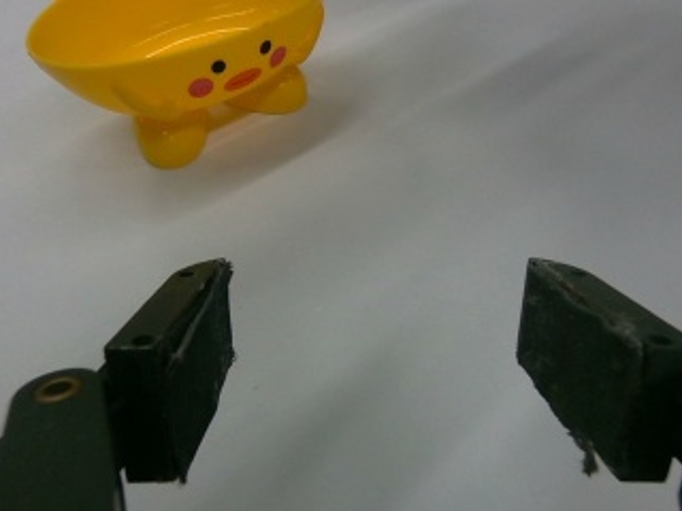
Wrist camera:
The Euclidean distance from the bowl located at (175, 54) to the surface at (171, 360) measures thirteen centimetres.
Seen from the camera, the bowl located at (175, 54) lies at a depth of sixteen centimetres.
Between the surface at (307, 143) and the surface at (431, 275), the one closer to the camera is the surface at (431, 275).
In the comparison between the surface at (307, 352) and the surface at (670, 279), the closer to the camera is the surface at (307, 352).
The surface at (171, 360) is at a depth of seven centimetres.
From the camera's viewpoint, the closer of the surface at (565, 392) and the surface at (495, 356) is the surface at (565, 392).
The segment joining the surface at (431, 275) and the surface at (565, 392) has a length of ten centimetres.
